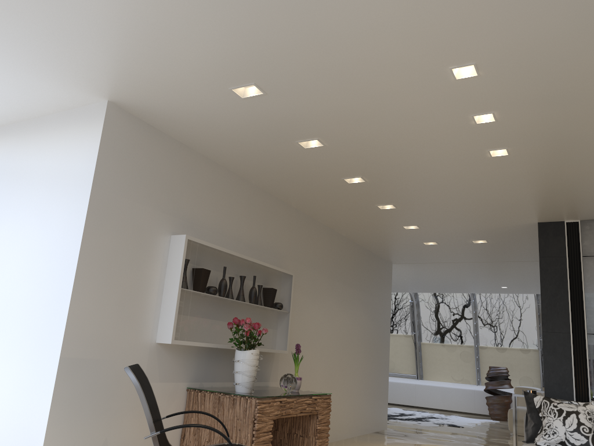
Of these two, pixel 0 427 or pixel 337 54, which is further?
pixel 0 427

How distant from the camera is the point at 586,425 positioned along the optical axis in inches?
190

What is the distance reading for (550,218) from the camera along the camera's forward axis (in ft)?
19.9

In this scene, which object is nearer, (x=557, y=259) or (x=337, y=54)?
(x=337, y=54)

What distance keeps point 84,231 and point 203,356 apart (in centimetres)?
173

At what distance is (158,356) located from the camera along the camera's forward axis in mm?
4314

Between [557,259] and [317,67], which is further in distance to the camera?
[557,259]

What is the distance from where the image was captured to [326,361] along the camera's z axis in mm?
7032

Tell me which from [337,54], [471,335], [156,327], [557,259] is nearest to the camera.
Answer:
[337,54]

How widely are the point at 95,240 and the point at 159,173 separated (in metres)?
0.89

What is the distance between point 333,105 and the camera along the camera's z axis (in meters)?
3.79

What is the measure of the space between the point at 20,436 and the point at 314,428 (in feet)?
8.74

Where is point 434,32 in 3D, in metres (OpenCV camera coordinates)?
(0.77, -1.06, 2.87)

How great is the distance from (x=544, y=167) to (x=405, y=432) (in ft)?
18.6

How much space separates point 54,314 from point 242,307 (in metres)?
1.89

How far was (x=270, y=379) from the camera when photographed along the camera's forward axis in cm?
579

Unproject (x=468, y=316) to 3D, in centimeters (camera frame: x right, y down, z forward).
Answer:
(458, 248, 1371)

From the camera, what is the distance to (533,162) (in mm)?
4522

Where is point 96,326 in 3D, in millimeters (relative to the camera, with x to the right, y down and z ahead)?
(-1476, 758, 3789)

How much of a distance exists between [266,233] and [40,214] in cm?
249

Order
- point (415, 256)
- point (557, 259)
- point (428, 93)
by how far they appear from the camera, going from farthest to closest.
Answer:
1. point (415, 256)
2. point (557, 259)
3. point (428, 93)

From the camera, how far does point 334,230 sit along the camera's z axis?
24.5 feet

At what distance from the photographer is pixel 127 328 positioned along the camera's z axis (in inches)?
159
